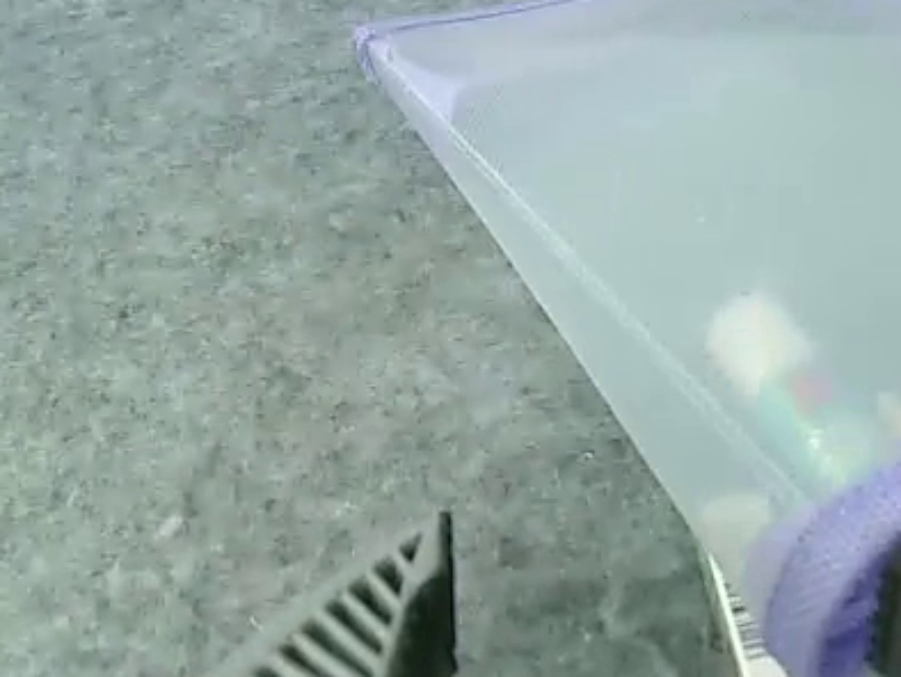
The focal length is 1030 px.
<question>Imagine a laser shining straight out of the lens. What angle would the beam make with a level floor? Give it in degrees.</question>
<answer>~56 deg</answer>
